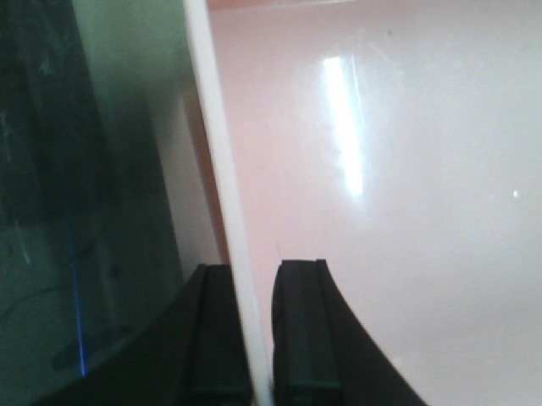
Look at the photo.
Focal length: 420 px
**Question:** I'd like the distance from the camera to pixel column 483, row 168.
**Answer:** Approximately 22.4 cm.

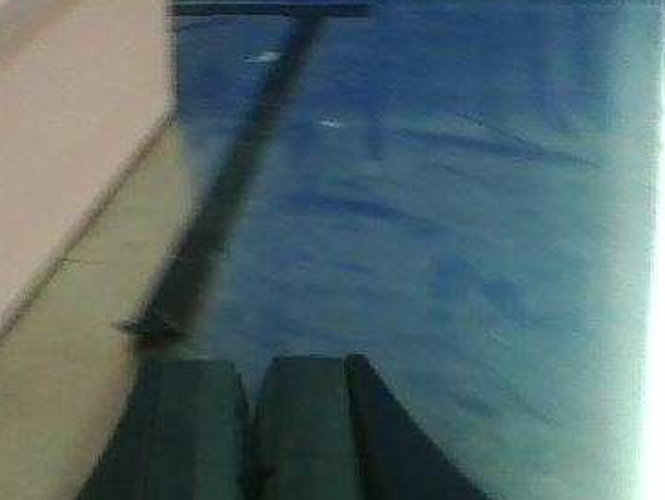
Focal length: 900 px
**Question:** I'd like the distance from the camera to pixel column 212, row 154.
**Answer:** Approximately 36.4 cm.

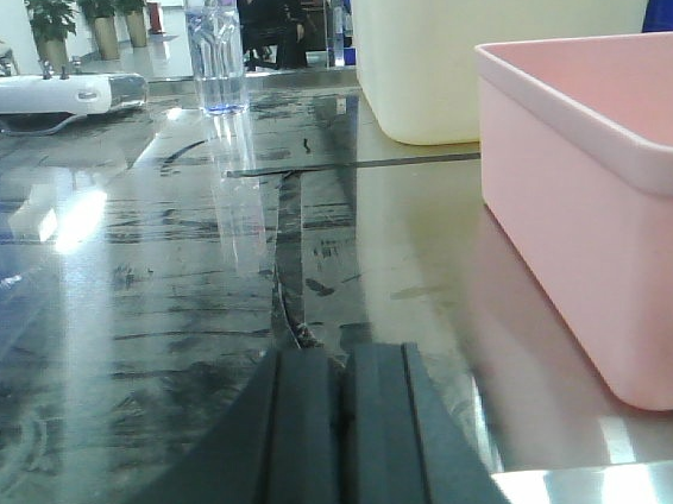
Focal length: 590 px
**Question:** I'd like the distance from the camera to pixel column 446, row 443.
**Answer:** Approximately 8.3 cm.

